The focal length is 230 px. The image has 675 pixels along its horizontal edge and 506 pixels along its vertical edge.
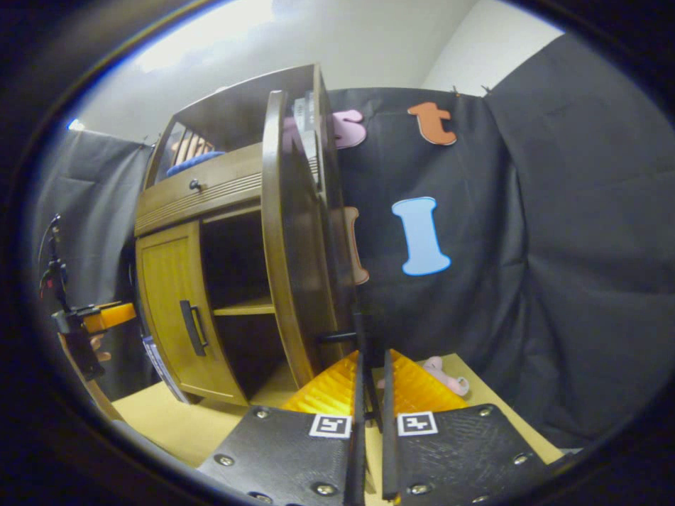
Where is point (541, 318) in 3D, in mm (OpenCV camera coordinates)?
(814, 305, 613)

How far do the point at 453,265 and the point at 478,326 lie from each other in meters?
0.312

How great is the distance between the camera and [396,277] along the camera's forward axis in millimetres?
793

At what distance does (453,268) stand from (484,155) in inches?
23.62

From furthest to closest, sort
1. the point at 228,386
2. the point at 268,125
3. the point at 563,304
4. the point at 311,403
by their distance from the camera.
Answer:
1. the point at 563,304
2. the point at 228,386
3. the point at 268,125
4. the point at 311,403

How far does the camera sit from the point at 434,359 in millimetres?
597

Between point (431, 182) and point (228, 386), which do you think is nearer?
point (228, 386)

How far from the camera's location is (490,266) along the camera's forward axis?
740 mm

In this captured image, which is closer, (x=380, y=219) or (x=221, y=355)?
(x=221, y=355)

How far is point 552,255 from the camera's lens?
54.9cm

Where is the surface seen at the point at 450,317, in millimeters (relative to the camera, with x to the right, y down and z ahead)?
(421, 281, 755)

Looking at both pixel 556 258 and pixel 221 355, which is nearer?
pixel 221 355

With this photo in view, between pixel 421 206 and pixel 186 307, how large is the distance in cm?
82.8

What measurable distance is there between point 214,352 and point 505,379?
1.160 meters

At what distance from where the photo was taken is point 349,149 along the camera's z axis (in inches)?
33.74

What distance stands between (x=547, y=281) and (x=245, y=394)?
3.529 feet

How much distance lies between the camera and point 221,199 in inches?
17.15

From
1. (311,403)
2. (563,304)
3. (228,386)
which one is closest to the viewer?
(311,403)

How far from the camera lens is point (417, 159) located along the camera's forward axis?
818 millimetres

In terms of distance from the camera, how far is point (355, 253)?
786mm

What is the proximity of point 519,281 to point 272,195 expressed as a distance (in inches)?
38.39

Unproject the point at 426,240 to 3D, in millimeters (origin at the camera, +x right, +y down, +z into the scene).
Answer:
(321, -54, 782)

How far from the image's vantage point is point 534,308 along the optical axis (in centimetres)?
65.4
